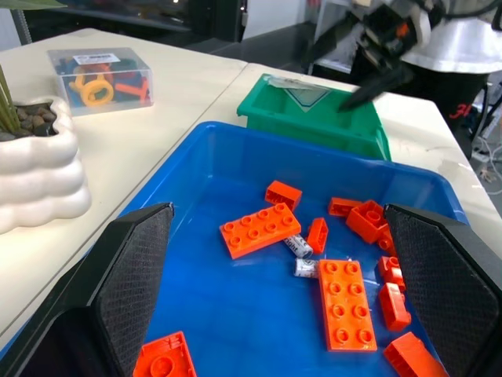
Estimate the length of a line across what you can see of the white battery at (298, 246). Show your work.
Actual size ≈ 2.2 cm
Edge pixels: (290, 236), (308, 257)
Size in pixels = √((308 - 290)² + (257 - 236)²) = 28 px
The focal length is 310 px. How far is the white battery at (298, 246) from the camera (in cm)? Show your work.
Depth = focal length · actual size / size in pixels = 310 · 2.2 / 28 = 24.4 cm
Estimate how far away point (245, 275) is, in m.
0.235
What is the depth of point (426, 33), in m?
0.272
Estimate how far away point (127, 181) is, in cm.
30.8
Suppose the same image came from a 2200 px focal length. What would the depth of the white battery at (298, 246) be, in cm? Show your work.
Depth = focal length · actual size / size in pixels = 2200 · 2.2 / 28 = 172.9 cm
